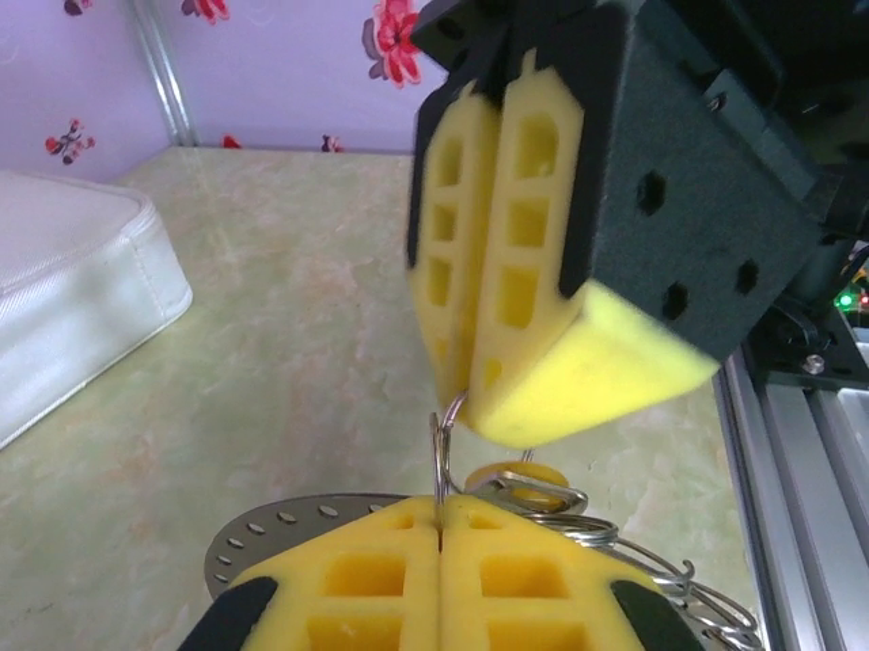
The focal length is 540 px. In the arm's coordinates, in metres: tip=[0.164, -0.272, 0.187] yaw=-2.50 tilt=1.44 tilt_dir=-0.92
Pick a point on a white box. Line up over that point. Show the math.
White box: pixel (91, 277)
Spot straight below the gripper: below the picture
Gap right in the picture ≈ -0.251 m
Gap up in the picture ≈ 0.249 m
Picture right, in the arm's axes = (cos(yaw), sin(yaw)) = (cos(-2.50), sin(-2.50)) = (-0.801, -0.598)
Picture up, in the arm's axes = (-sin(yaw), cos(yaw)) = (0.598, -0.801)
Move = gap right × picture right + gap up × picture up = -0.251 × (-0.801, -0.598) + 0.249 × (0.598, -0.801) = (0.350, -0.049) m
Target = tip + move = (0.164, -0.272) + (0.350, -0.049) = (0.514, -0.321) m
Length of the move = √(0.350² + (-0.049)²) = 0.353 m
Lined up already (within 0.02 m)? 0.353 ≥ 0.02, so no
